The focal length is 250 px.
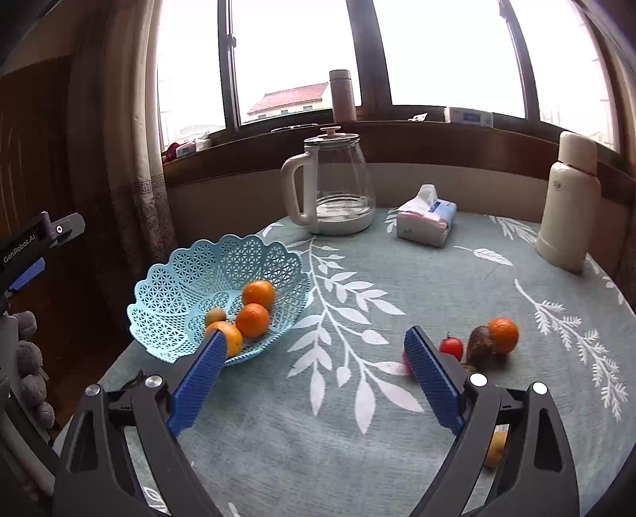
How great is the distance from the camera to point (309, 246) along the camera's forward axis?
43.4 centimetres

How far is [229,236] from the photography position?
1.117ft

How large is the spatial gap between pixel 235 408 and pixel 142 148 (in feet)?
3.136

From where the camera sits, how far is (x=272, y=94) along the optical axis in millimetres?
740

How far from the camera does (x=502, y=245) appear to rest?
14.28 inches

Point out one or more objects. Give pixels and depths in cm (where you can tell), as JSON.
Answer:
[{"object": "tissue pack", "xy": [426, 218], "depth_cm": 38.6}, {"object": "white thermos", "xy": [568, 207]}, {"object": "pale blue lattice basket", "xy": [186, 274], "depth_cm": 31.7}, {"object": "small brown kiwi", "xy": [215, 317], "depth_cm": 25.1}, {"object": "yellowish fruit", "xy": [495, 449]}, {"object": "red tomato", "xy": [452, 346], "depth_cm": 19.0}]

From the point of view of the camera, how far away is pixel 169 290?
0.290 meters

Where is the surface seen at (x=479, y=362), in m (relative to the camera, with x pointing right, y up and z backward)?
(0.144, -0.088, -0.167)

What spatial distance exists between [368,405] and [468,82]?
0.890 m

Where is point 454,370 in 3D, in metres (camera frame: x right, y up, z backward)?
(0.049, -0.038, -0.070)

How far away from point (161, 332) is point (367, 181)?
1.424ft

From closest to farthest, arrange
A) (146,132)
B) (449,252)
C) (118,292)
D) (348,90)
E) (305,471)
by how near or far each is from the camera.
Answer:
(305,471) < (449,252) < (348,90) < (146,132) < (118,292)

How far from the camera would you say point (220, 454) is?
137mm

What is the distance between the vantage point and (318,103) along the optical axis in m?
0.716

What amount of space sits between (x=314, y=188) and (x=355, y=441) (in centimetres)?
40.2

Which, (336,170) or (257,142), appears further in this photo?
(257,142)

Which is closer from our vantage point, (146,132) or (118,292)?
(146,132)

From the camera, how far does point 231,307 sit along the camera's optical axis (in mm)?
299
